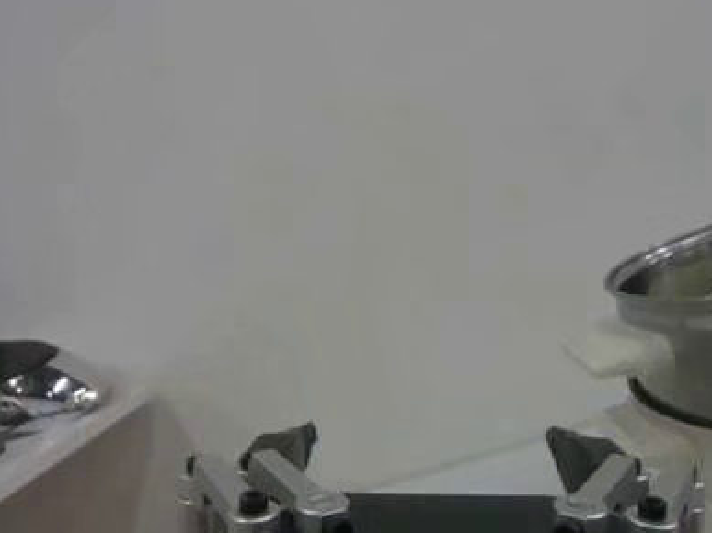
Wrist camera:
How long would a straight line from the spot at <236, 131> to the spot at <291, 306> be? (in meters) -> 0.210 meters
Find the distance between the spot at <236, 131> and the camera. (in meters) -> 0.713 meters
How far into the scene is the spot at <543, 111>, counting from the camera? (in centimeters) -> 66.6 centimeters
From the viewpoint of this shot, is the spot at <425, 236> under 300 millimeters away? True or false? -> false
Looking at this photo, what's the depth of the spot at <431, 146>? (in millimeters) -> 686 millimeters
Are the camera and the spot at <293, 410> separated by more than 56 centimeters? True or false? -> true
